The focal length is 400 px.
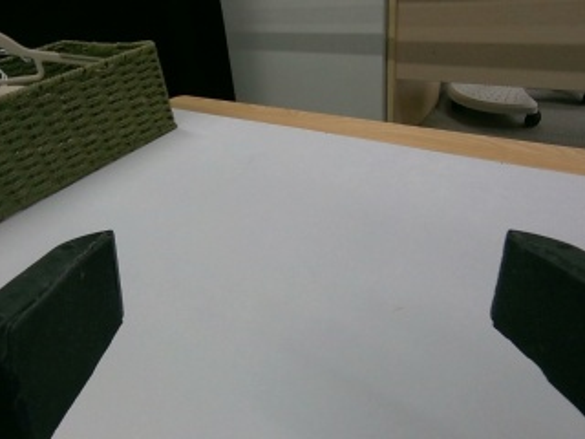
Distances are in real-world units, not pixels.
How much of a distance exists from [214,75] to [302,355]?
1233mm

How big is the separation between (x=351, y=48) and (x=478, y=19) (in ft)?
1.384

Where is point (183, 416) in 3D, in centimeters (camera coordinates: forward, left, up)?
(22.1, 6.2, -11.1)

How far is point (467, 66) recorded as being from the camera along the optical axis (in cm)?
134.4

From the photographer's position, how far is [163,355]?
0.839ft

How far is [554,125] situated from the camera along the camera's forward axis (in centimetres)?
168.9

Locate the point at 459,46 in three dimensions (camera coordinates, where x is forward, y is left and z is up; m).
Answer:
(1.324, -0.545, 0.565)

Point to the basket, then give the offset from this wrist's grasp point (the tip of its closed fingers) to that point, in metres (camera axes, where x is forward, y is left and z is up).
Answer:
[21, 145], offset (0.302, 0.299, 0.087)

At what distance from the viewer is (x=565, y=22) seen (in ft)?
3.747

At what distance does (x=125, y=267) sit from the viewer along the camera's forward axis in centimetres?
33.2

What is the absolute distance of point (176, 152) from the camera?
0.510 m

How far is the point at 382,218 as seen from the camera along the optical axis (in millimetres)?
348

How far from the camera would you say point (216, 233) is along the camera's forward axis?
35.8 cm

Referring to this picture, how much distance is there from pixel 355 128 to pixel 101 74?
0.328 m

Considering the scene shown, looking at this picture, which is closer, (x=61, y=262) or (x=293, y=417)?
(x=61, y=262)

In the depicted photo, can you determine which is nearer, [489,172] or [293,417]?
[293,417]

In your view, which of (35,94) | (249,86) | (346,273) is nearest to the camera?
(346,273)

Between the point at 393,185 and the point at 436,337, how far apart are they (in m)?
0.174
